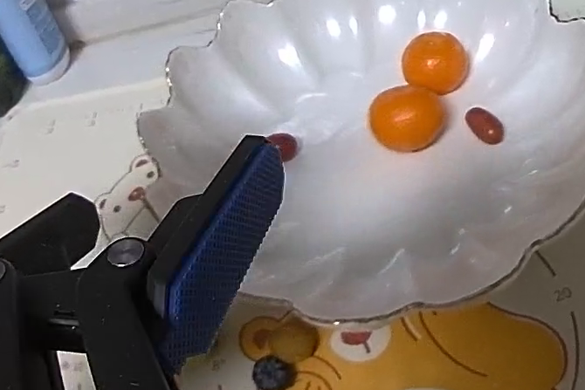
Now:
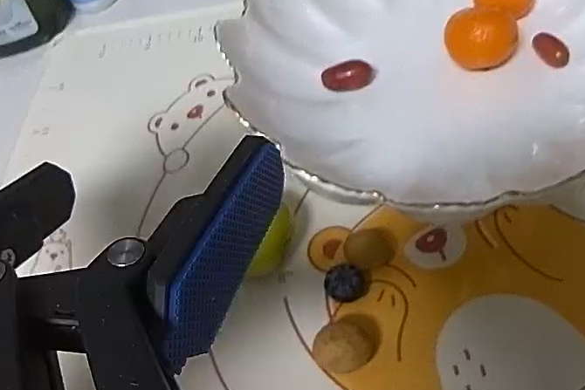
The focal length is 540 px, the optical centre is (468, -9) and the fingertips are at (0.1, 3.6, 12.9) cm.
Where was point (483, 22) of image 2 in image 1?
[405, 105]
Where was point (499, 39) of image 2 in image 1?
[424, 121]
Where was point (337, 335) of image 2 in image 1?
out of view
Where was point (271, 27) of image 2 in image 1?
[199, 113]
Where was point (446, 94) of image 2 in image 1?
[373, 178]
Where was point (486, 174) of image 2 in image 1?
[411, 266]
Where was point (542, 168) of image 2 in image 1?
[469, 259]
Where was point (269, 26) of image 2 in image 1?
[196, 112]
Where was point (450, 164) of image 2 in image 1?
[375, 254]
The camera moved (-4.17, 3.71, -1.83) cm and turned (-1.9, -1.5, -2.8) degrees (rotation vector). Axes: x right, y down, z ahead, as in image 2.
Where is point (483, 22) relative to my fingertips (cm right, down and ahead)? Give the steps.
Match in image 1: (405, 105)
Lens distortion: small
Without the rotation = (405, 105) rotated by (1.9, 1.5, 2.8) degrees = (415, 83)
Shift in x = 415 - 483 = -68 px
Pixels from centre = 415 - 468 = -53 px
Depth = (focal length · move right - pixels from centre · move ahead) / shift = (540 · (-4.17) - (-53) · (-1.83)) / (-68) = (-2251.8 - 96.99) / (-68) = -2348.79 / (-68) = 34.5 cm
Right of the camera = (x - centre x) · depth / focal length = (483 - 468) · 34.5 / 540 = 1.0 cm
Down from the camera = (y - centre y) · depth / focal length = (22 - (-9)) · 34.5 / 540 = 2.0 cm
From the fingertips = (right, down, depth) - fingertips = (1.0, 2.0, 34.5) - (0.1, 3.6, 12.9) = (0.9, -1.6, 21.6) cm
Would closing now pinch that exact spot? no
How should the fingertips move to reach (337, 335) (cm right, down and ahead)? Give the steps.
Match in image 1: out of view, so can't triangulate
Estimated depth ≈ 20.0 cm
Right of the camera ≈ -5.9 cm
Down from the camera ≈ 15.4 cm
From the fingertips = (right, down, depth) - fingertips = (-5.9, 15.4, 20.0) - (0.1, 3.6, 12.9) = (-6.0, 11.8, 7.1) cm
Would closing now pinch that exact spot? no
